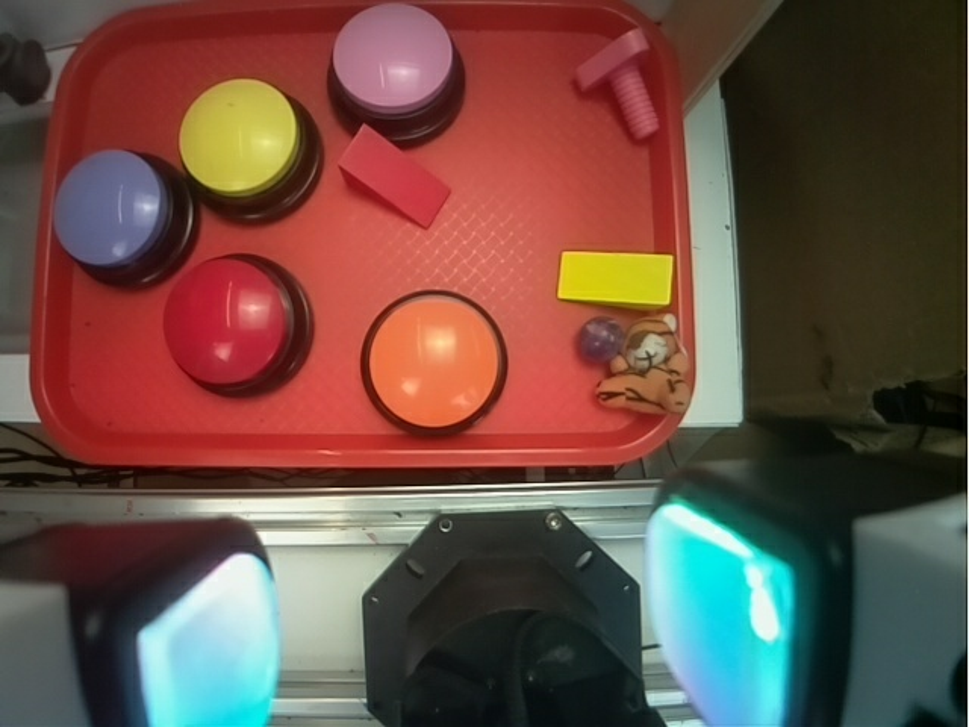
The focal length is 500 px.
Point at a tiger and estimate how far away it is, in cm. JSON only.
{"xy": [648, 368], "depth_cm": 28.9}
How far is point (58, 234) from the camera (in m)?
0.281
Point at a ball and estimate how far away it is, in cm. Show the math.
Location: (603, 338)
Edge pixels: (600, 317), (600, 364)
Span in the image = 364 - 317 = 47 px
Physical span: about 2.8 cm
Distance from the camera = focal length * physical span / span in the image = 500 * 2.8 / 47 = 29.8 cm
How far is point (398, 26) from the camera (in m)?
0.295
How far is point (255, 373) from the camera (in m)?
0.285
